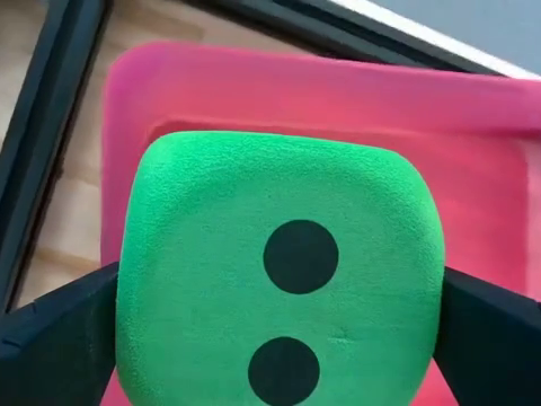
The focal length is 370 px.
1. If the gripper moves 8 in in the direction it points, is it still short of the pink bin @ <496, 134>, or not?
No
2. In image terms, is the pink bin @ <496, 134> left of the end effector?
No
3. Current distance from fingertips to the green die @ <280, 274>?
Roughly 3.0 cm
